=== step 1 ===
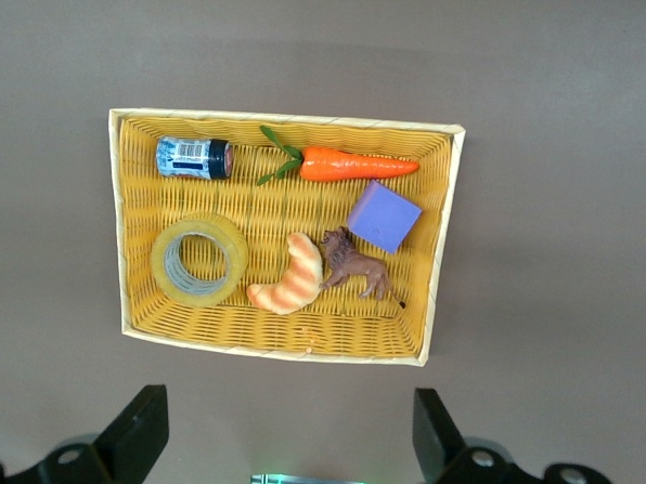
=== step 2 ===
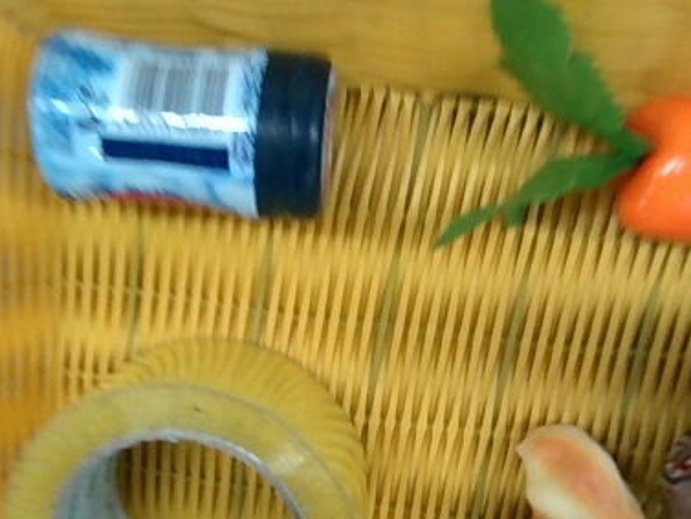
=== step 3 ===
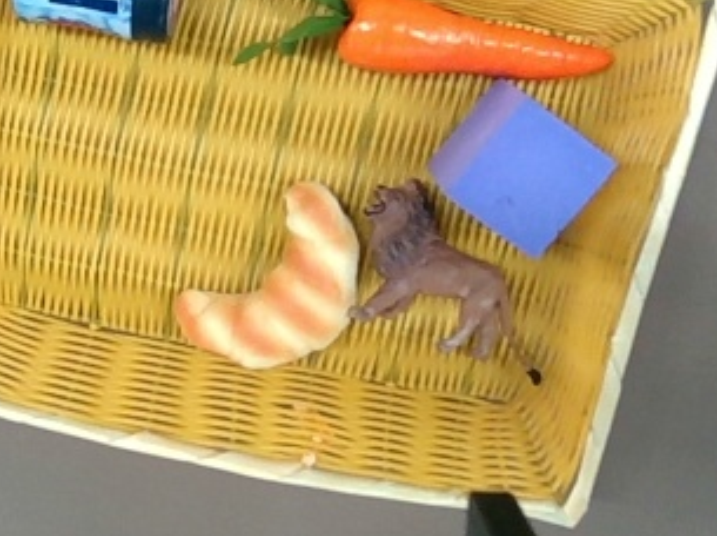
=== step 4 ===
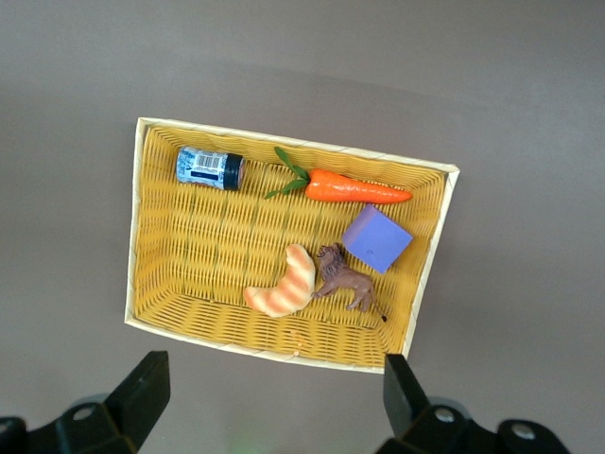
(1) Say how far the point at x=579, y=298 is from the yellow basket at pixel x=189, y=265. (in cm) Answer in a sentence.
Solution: The straight-line distance between the point at x=579, y=298 and the yellow basket at pixel x=189, y=265 is 58 cm.
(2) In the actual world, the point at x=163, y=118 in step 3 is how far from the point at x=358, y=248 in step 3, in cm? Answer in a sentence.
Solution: The distance from the point at x=163, y=118 in step 3 to the point at x=358, y=248 in step 3 is 13 cm.
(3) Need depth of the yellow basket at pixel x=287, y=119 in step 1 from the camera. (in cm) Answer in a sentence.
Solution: The camera sees the yellow basket at pixel x=287, y=119 in step 1 at a depth of 45 cm.
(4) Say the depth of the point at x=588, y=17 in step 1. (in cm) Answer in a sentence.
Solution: The camera depth at the point at x=588, y=17 in step 1 is 48 cm.
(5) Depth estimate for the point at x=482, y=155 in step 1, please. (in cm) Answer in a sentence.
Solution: In camera coordinates, the point at x=482, y=155 in step 1 has a depth of 52 cm.
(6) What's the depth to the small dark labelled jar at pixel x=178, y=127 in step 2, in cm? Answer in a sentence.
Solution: The depth of the small dark labelled jar at pixel x=178, y=127 in step 2 is 19 cm.
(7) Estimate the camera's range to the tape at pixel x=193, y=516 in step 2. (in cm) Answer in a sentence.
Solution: Along the camera's viewing axis, the tape at pixel x=193, y=516 in step 2 is 27 cm out.
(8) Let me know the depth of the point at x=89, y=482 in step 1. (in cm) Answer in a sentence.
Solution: Looking through the camera, the point at x=89, y=482 in step 1 is about 9 cm away.
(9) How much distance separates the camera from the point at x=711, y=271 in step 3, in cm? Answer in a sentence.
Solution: Measured from the camera, the point at x=711, y=271 in step 3 is 54 cm away.
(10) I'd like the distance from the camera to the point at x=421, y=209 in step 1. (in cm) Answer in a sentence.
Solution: In camera coordinates, the point at x=421, y=209 in step 1 has a depth of 52 cm.
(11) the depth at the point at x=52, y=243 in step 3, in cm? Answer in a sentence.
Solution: The estimated depth of the point at x=52, y=243 in step 3 from the camera is 52 cm.
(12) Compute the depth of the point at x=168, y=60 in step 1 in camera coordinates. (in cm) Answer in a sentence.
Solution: As far as I can tell, the point at x=168, y=60 in step 1 is 51 cm from the camera.
